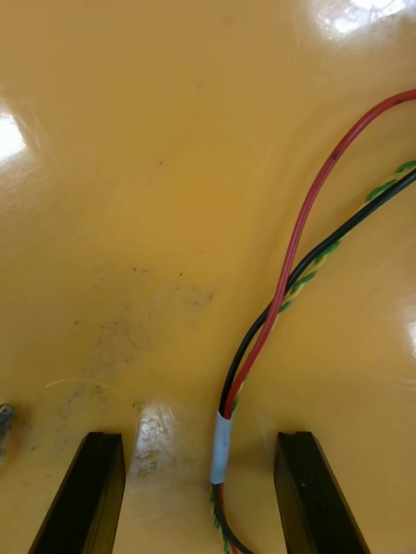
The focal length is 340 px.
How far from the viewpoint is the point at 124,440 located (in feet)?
0.330

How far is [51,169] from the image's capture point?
7.6 cm

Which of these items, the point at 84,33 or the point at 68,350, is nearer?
the point at 84,33

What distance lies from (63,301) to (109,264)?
0.052 ft

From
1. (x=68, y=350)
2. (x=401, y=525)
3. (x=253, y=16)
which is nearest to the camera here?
(x=253, y=16)

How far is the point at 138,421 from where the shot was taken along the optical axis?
0.098 meters

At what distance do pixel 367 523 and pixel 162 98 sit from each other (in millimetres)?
142

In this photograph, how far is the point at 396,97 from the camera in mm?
71

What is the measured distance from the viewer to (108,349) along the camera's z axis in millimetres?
91

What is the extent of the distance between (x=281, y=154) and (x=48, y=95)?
51 millimetres

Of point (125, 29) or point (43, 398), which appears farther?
point (43, 398)

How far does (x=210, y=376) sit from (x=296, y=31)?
0.082m

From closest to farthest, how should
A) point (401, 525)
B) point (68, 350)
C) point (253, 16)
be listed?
point (253, 16) < point (68, 350) < point (401, 525)

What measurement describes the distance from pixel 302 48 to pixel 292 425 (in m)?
0.095

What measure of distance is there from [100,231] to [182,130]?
0.097 feet

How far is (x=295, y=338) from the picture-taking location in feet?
0.295

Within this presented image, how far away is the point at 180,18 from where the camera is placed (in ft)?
0.220

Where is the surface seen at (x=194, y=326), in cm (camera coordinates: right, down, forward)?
(-0.2, 1.3, 8.9)

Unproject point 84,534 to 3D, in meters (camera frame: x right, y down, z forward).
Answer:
(-0.025, 0.055, 0.072)

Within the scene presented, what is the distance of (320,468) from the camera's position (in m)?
0.085

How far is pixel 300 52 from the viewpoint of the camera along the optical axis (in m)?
0.069

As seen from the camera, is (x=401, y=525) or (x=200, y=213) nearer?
(x=200, y=213)

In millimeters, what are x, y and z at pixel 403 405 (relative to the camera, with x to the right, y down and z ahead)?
(58, 37, 97)
